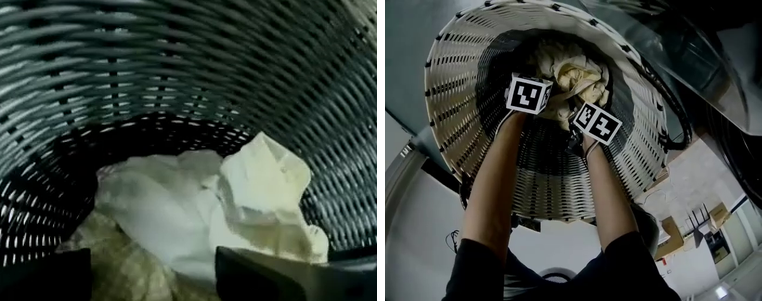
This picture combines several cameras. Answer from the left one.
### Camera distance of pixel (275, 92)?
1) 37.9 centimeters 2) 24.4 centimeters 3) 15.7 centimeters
3

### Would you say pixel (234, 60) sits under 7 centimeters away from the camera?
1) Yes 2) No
2

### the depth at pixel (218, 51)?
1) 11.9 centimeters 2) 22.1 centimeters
1

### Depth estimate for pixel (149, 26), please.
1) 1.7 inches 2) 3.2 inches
2

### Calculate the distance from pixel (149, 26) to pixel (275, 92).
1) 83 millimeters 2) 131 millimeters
2

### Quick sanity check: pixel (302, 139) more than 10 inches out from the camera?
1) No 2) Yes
1

